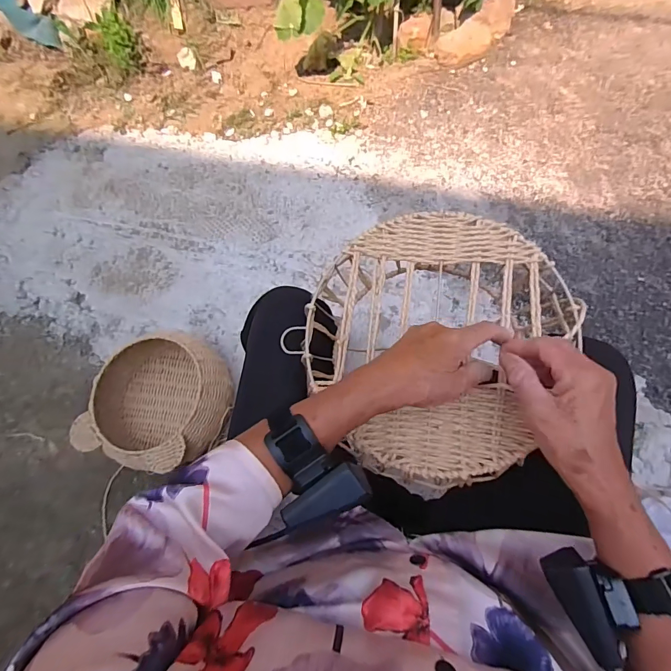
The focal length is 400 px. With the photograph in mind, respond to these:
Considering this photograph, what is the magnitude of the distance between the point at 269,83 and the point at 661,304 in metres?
1.517

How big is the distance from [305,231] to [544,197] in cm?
73.2

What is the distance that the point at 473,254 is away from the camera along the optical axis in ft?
1.420

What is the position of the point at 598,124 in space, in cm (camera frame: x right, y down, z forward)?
(87.8, -70.5, 132.6)

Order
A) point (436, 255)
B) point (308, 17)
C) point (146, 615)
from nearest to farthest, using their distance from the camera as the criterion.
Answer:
point (146, 615), point (436, 255), point (308, 17)

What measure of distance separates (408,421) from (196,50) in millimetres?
1865

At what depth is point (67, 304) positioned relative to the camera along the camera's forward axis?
111.7cm

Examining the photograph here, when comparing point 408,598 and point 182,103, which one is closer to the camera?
point 408,598

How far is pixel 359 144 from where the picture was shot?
1346 millimetres

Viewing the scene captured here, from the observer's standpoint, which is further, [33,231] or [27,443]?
[33,231]

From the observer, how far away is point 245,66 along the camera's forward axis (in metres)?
1.631

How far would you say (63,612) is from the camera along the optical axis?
0.225m

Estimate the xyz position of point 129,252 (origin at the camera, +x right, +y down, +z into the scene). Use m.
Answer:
(-0.622, -0.250, 1.201)

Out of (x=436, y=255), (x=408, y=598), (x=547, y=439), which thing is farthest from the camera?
(x=436, y=255)

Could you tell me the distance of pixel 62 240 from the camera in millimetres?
1249

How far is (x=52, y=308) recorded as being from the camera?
3.715 feet

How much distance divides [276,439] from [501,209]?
1117mm

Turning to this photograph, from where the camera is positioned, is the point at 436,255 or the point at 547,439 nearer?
the point at 547,439

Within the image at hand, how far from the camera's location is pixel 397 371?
0.325 meters

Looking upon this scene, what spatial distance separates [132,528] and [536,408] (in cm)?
31.4

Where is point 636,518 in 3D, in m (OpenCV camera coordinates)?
(0.215, 0.131, 0.284)

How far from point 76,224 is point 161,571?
4.423 ft

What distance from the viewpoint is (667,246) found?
1.089 metres
